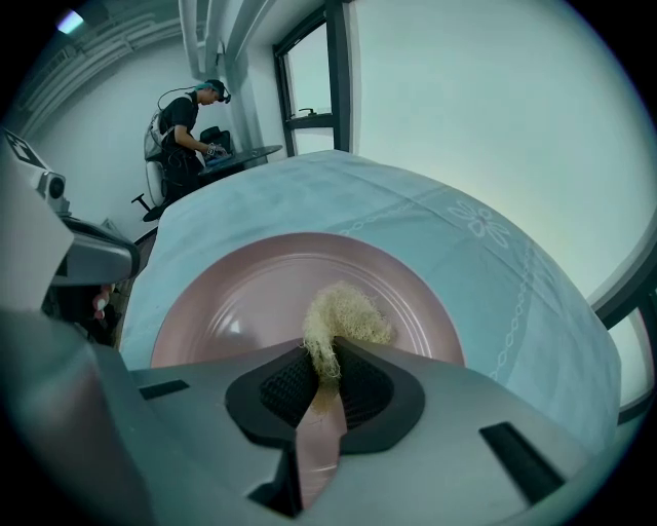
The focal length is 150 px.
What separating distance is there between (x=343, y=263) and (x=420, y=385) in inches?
5.24

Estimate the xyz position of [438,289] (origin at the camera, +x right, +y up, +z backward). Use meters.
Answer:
(0.130, -0.035, -0.156)

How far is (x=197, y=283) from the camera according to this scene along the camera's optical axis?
0.13m

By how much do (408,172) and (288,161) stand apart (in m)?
0.45

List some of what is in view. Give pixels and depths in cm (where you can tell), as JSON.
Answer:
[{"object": "pale sponge", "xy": [343, 313], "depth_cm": 12.2}, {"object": "pink plate", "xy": [258, 287], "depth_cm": 16.3}, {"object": "person", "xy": [190, 119]}, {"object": "cloth-covered bench", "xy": [493, 278]}]

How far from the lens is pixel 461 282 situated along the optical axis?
15.9 cm

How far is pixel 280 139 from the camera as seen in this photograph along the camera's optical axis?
1.43 meters

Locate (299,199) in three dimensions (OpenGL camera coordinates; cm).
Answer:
(-5.9, 12.4, -30.6)

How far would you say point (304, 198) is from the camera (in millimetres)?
309

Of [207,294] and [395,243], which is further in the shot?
[395,243]

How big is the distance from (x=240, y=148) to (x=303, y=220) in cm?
237.8

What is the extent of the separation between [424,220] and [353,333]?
9.28 inches

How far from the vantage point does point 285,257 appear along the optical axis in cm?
17.6

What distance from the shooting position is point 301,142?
138.7 cm

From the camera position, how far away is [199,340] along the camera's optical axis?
0.12m

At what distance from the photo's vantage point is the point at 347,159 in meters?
0.53

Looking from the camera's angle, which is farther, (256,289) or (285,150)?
(285,150)

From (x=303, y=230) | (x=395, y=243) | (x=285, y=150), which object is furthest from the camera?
(x=285, y=150)
